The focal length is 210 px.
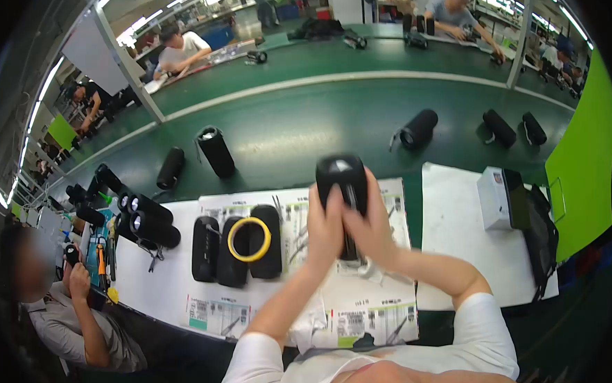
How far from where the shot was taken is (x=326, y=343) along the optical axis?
13.58 inches

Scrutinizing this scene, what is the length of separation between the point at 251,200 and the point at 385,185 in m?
0.33

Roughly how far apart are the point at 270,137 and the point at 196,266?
45.3 centimetres

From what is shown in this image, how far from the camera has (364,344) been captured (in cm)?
32.7

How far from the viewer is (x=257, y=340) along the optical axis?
26.2 centimetres

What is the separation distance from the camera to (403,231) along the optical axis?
1.441 ft

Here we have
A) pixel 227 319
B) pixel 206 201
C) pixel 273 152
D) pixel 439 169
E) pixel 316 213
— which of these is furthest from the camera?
pixel 273 152

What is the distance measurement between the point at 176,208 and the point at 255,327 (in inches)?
18.00

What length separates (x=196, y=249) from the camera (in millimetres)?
435

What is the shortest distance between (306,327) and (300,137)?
0.52 metres

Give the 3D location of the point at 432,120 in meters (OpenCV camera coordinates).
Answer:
(0.388, -0.216, 0.542)

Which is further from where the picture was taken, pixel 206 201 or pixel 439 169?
pixel 206 201

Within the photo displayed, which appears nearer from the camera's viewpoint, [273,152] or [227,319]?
[227,319]

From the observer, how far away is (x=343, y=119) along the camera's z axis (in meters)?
0.65

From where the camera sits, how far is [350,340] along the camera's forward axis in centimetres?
33.9

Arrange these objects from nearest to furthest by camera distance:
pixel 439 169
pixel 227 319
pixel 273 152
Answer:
pixel 227 319 → pixel 439 169 → pixel 273 152

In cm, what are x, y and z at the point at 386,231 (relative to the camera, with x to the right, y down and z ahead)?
(11.0, 5.5, 27.3)

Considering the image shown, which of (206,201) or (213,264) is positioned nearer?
(213,264)

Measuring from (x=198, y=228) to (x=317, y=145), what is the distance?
1.326 feet

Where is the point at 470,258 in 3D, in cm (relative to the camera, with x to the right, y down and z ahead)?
(39.2, 16.0, 37.4)

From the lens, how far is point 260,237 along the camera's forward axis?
1.460ft

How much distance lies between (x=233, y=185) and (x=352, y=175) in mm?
438

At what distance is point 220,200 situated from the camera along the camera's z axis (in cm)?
56.1
